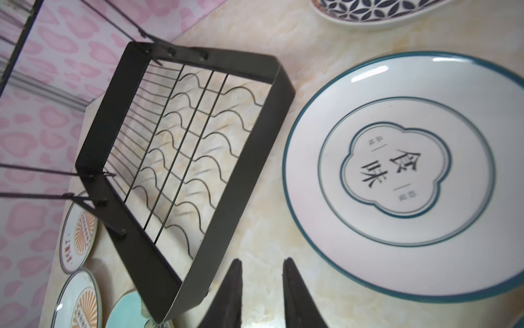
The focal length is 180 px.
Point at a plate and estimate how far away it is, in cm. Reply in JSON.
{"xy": [404, 180], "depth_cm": 16.9}
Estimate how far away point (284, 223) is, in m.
0.221
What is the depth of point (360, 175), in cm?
18.8
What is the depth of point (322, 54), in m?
0.242
